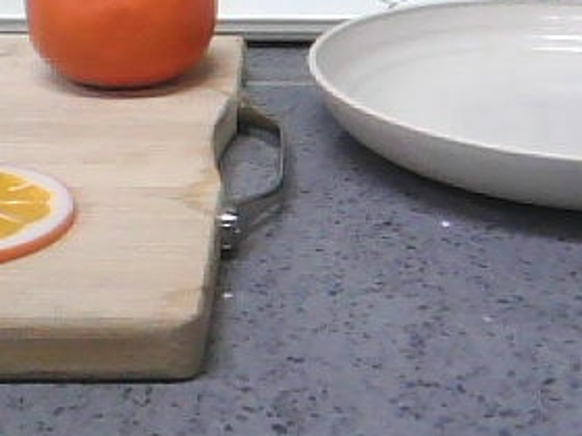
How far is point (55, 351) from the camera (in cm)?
23.2
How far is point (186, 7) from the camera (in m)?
0.365
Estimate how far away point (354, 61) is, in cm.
42.2
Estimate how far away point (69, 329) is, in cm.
23.0
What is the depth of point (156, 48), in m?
0.363
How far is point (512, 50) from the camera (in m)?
0.453
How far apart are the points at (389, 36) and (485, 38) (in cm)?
4.7
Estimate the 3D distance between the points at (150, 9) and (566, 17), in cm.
20.0
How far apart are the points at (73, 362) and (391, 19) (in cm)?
25.8
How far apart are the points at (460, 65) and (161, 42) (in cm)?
14.6
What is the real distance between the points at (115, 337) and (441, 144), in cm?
12.1
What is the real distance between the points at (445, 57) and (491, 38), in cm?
2.6
